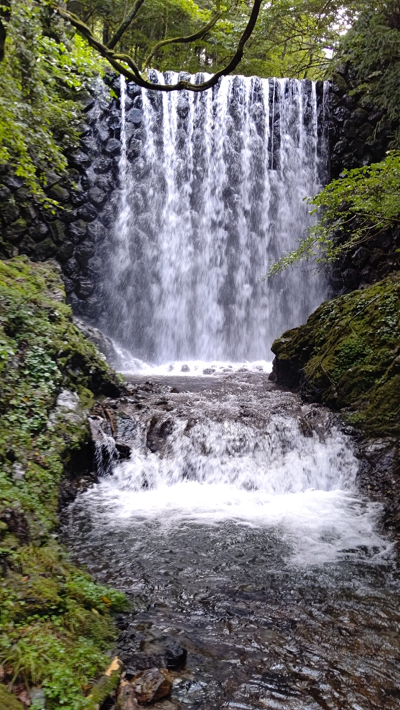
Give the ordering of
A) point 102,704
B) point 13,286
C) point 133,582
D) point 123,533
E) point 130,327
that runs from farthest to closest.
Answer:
1. point 130,327
2. point 13,286
3. point 123,533
4. point 133,582
5. point 102,704

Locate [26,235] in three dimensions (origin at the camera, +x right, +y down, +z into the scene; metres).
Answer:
(-5.13, -3.53, 13.14)

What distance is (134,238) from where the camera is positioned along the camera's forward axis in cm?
1585

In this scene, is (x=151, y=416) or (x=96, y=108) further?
(x=96, y=108)

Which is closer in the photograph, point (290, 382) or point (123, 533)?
point (123, 533)

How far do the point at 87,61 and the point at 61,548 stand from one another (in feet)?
22.7

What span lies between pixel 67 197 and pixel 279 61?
13996 millimetres

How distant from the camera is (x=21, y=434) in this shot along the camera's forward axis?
5.39m

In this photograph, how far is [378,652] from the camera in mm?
3025

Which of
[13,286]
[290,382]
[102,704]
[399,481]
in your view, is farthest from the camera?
[290,382]

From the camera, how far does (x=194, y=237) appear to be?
16136 millimetres

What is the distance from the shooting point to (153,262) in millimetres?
15914

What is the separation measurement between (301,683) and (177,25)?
24030 millimetres

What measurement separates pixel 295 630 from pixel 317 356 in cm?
656

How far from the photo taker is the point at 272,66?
21.3 metres

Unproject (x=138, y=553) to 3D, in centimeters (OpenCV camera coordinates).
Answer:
(-62, 200, 445)

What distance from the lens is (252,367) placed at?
44.0 ft

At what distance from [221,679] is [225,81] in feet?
60.2

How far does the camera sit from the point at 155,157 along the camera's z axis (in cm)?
1626

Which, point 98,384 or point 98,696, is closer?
point 98,696

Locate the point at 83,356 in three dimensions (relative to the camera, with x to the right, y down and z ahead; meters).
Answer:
(-2.23, 0.03, 8.46)

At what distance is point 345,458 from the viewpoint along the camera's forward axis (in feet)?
22.2

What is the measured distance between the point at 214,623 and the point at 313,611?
32.0 inches
